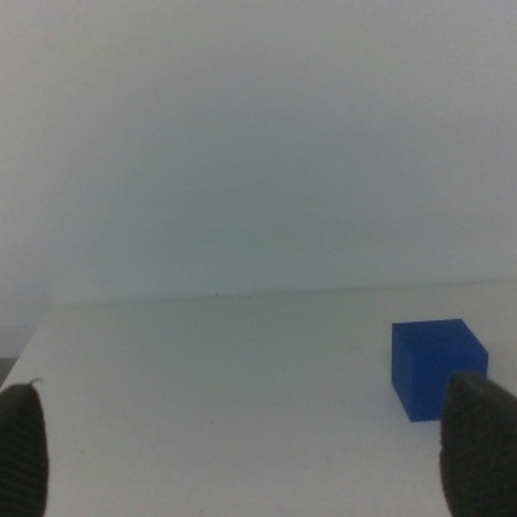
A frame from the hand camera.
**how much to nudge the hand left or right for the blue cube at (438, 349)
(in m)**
Right by 0.143 meters

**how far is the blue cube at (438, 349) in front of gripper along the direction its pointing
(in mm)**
286 millimeters

